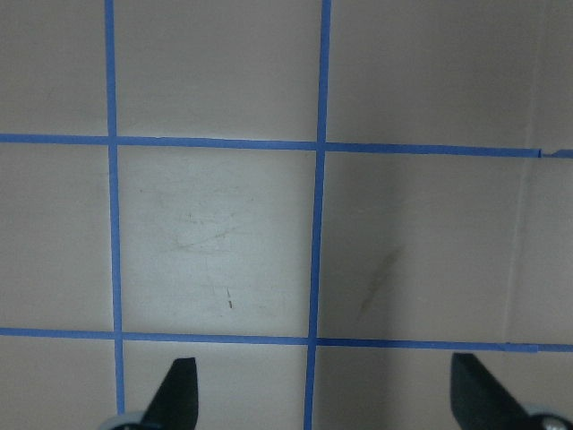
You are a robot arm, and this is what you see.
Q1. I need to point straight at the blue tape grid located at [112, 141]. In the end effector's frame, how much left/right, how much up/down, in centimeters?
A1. 22 to the left, 11 up

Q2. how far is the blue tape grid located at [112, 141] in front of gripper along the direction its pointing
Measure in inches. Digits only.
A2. 13

